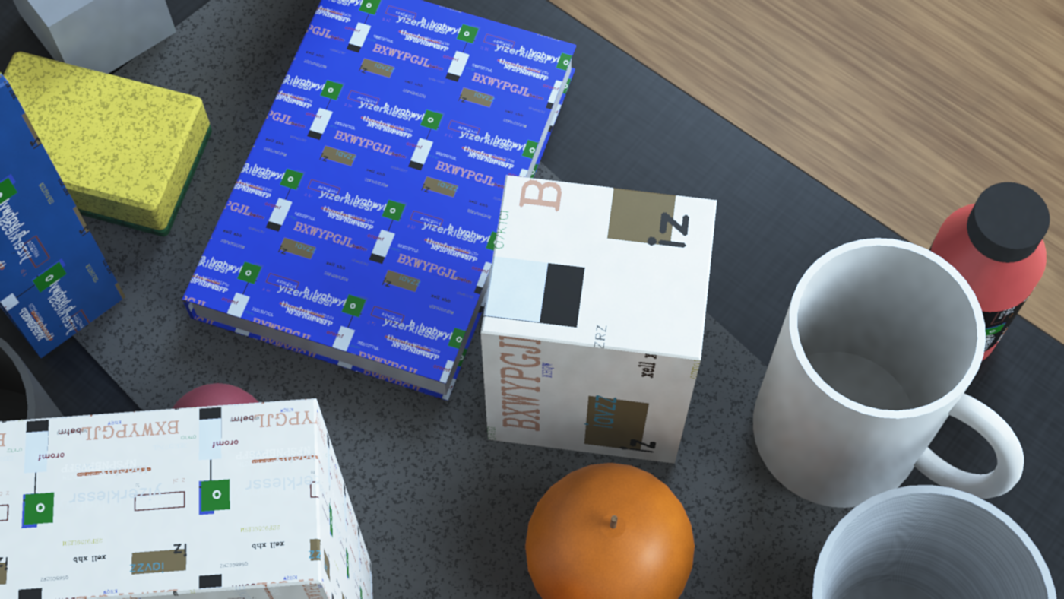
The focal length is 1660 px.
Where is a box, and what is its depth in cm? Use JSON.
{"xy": [595, 317], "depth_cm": 62.9}
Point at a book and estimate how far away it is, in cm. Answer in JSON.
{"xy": [382, 188], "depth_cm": 76.5}
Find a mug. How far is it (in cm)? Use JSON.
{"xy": [879, 357], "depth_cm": 74.3}
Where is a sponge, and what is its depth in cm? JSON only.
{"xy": [113, 139], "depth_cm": 76.7}
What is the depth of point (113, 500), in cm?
51.6
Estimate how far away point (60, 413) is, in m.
0.726
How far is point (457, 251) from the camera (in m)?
0.752
